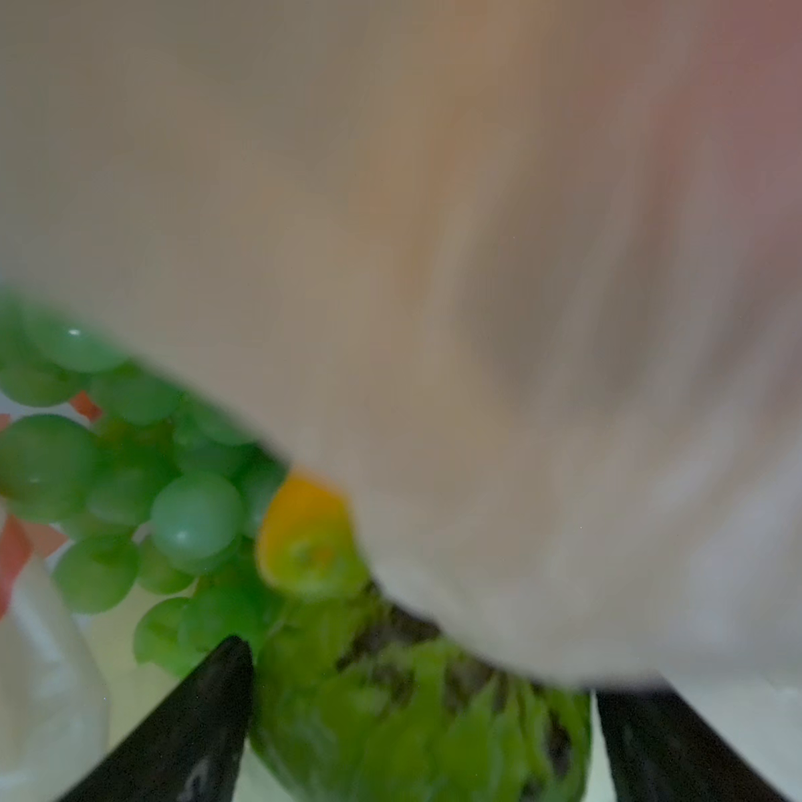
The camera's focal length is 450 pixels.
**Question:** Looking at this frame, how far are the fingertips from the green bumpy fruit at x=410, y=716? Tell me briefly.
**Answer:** From the fingertips, the distance to the green bumpy fruit at x=410, y=716 comes to 1.9 centimetres.

